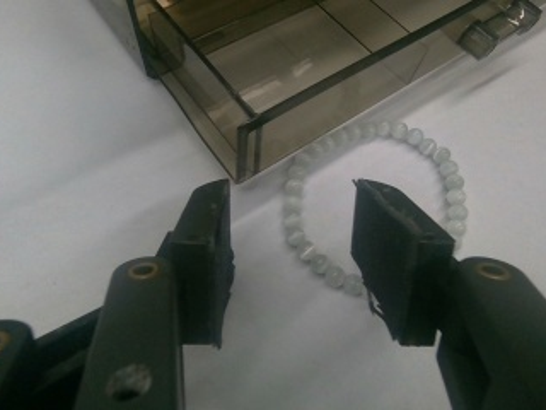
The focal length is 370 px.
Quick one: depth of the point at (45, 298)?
10.5 centimetres.
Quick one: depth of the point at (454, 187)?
13.3 centimetres.
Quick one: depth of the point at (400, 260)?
7.4 centimetres.
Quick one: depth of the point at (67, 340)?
6.1 centimetres.
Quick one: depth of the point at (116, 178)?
12.4 centimetres.
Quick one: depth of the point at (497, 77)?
15.8 centimetres.
